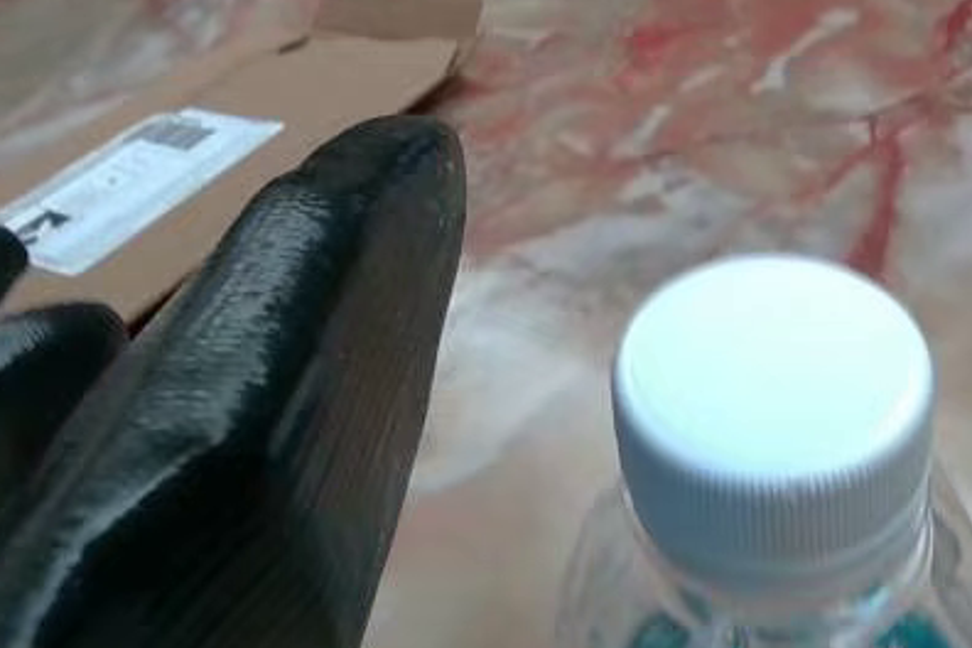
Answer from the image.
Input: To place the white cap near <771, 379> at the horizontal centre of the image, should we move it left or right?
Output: left
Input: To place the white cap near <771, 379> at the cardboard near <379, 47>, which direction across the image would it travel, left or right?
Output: left
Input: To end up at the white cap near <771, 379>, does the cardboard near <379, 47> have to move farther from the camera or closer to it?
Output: closer
